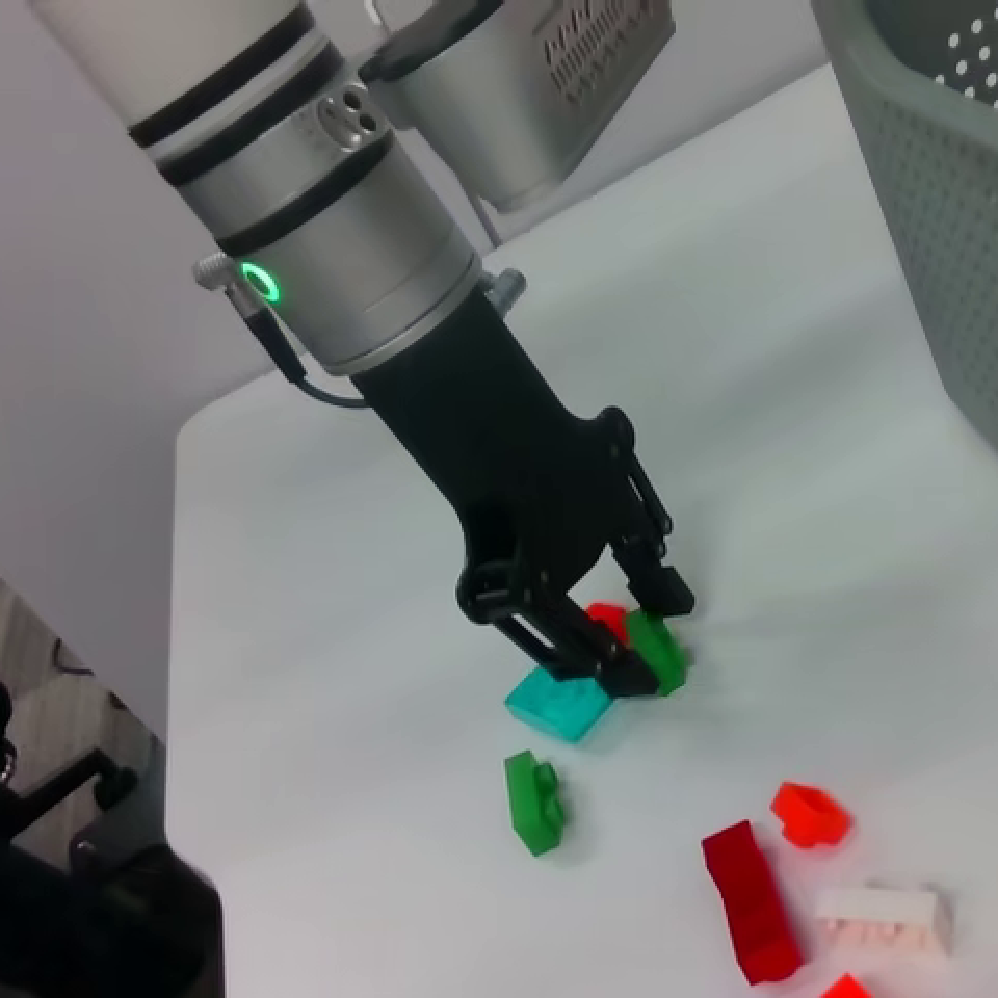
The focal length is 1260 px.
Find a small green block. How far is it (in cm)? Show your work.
Pixel: (531, 780)
Edge pixels: (526, 751), (544, 852)
Apparent size = sqrt((544 - 526)^2 + (852 - 751)^2) = 103 px
True size ≈ 3.4 cm
Distance from the camera = focal length * true size / apparent size = 1260 * 3.4 / 103 = 41.6 cm
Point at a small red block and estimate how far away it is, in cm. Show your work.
Pixel: (811, 820)
Edge pixels: (778, 792), (837, 841)
Apparent size = sqrt((837 - 778)^2 + (841 - 792)^2) = 77 px
True size ≈ 2.1 cm
Distance from the camera = focal length * true size / apparent size = 1260 * 2.1 / 77 = 34.4 cm
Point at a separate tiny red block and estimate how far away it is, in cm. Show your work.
Pixel: (766, 947)
Edge pixels: (726, 914), (779, 894)
Apparent size = sqrt((779 - 726)^2 + (914 - 894)^2) = 57 px
True size ≈ 1.5 cm
Distance from the camera = focal length * true size / apparent size = 1260 * 1.5 / 57 = 33.2 cm
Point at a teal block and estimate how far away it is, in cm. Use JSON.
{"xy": [568, 707], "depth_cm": 42.9}
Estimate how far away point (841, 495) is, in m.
0.469
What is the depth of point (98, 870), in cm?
160.1
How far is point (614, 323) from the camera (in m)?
0.657
